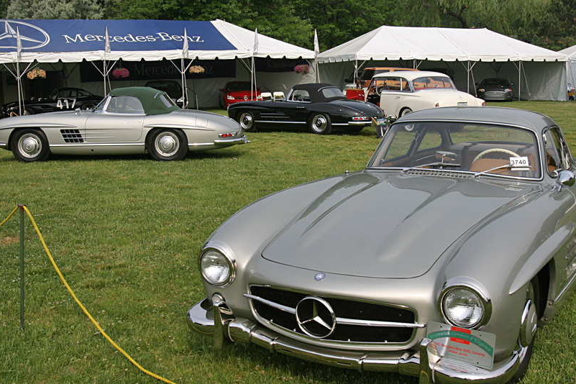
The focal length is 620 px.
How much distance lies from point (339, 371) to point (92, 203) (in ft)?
18.0

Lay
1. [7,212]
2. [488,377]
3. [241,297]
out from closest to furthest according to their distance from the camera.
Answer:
1. [488,377]
2. [241,297]
3. [7,212]

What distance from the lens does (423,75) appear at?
19986 millimetres

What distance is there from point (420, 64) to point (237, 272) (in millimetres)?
29050

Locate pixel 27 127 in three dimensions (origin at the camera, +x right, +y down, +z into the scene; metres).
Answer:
(-5.01, -1.24, 12.10)

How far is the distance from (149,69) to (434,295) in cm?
2882

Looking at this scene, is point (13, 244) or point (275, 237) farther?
point (13, 244)

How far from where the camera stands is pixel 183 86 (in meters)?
23.8

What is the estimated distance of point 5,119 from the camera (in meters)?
12.4

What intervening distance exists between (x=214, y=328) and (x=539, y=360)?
1891 millimetres

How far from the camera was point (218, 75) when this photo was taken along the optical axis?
1245 inches

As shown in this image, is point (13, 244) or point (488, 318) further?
point (13, 244)

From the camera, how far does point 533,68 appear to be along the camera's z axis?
3466cm

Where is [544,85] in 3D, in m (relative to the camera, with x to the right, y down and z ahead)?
(14.27, -5.95, 34.09)

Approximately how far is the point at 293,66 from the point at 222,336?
29.4 meters

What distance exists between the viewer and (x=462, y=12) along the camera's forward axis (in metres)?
46.2

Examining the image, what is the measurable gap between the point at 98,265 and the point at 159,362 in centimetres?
205

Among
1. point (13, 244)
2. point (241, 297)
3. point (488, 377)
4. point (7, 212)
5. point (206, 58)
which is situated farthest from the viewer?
point (206, 58)

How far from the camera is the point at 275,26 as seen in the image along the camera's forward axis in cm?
3875

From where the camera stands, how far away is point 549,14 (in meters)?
60.2

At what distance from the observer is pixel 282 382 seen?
3436 mm

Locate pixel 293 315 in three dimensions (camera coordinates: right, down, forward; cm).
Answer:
(3, 66, 332)

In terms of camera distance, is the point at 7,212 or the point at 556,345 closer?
the point at 556,345
